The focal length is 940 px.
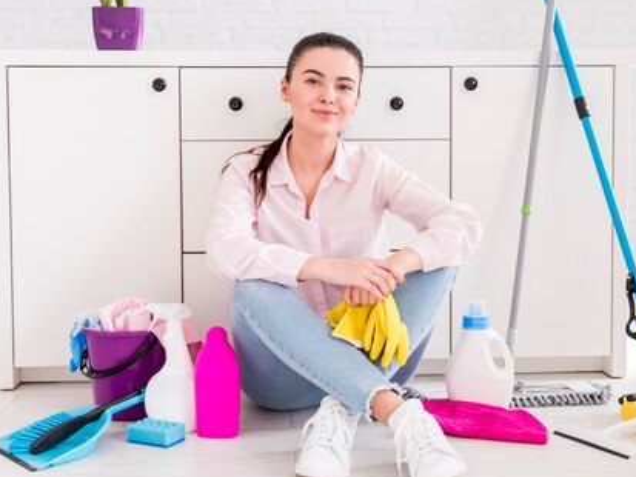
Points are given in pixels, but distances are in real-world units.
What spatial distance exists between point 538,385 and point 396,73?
2.73 ft

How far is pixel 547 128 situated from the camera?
2.36m

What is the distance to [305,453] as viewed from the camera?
166 cm

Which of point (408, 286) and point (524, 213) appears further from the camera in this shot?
point (524, 213)

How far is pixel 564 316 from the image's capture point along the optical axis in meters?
2.40

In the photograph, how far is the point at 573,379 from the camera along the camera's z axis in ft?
7.92

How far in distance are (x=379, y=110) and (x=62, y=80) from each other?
777 millimetres

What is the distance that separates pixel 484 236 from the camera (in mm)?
2369

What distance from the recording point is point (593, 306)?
2.40 metres

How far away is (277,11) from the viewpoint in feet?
12.5

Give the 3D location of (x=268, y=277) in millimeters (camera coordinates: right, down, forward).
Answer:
(-97, 77, 1858)

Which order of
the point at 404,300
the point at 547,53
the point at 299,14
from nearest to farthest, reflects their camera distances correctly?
1. the point at 404,300
2. the point at 547,53
3. the point at 299,14

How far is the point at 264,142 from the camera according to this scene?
2.32m

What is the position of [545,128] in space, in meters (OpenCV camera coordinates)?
(0.58, -0.28, 2.36)

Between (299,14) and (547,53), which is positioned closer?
(547,53)

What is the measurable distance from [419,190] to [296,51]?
0.41 meters

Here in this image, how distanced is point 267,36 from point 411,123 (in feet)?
5.36

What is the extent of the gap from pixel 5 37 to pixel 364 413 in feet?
8.83

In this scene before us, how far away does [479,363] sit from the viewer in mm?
2027

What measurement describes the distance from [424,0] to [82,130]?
195cm

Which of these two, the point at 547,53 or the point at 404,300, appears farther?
the point at 547,53

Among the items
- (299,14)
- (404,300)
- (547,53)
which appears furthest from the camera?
(299,14)

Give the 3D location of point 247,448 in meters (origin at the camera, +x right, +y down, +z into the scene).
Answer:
(-0.14, 0.41, 1.87)
